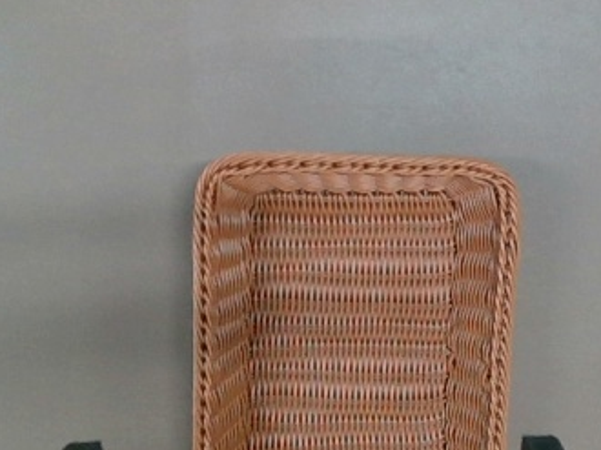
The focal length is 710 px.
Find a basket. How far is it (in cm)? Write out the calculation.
Location: (354, 274)
Endpoints: (195, 366), (509, 366)
Size in the image = 509 − 195 = 314 px
Actual size ≈ 24.0 cm
Distance from the camera = focal length × actual size ÷ size in the image = 710 × 24.0 ÷ 314 = 54.3 cm
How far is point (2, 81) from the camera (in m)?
0.569
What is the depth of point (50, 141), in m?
0.575
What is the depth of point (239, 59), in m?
0.573
